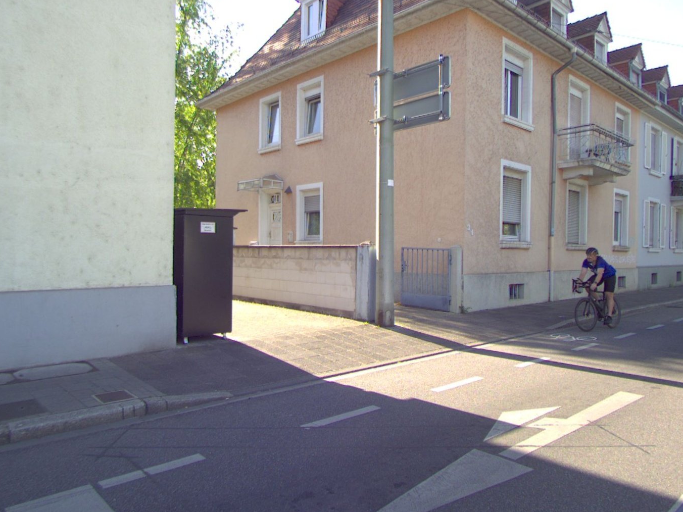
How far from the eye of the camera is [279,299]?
12015 mm

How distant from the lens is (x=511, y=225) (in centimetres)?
1472

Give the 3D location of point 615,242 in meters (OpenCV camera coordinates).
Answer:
(10.00, -0.49, 19.40)

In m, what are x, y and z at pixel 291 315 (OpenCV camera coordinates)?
(-1.04, 1.17, 10.27)

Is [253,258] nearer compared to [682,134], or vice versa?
[253,258]

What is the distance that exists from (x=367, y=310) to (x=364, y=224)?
5124 millimetres

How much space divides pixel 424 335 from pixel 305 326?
2.11m

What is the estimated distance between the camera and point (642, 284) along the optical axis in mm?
21508

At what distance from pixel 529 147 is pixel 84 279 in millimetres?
12440

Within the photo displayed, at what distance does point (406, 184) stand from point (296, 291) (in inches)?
172

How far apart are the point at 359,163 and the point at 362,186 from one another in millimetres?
662

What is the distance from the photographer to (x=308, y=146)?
53.9 ft

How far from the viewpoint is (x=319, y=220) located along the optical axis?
16566mm

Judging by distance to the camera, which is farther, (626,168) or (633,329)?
(626,168)

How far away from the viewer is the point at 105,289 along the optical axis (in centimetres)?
633

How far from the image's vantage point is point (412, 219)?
13.5 m

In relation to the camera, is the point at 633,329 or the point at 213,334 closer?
the point at 213,334

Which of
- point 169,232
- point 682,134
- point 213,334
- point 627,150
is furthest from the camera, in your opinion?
point 682,134

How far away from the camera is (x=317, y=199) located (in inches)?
647

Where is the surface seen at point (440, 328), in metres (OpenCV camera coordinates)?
(1.86, 1.33, 9.80)

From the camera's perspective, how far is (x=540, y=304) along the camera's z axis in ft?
45.9

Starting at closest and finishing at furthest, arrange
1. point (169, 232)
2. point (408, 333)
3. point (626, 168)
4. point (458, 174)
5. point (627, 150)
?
point (169, 232) → point (408, 333) → point (458, 174) → point (626, 168) → point (627, 150)

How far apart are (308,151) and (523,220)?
6846 mm
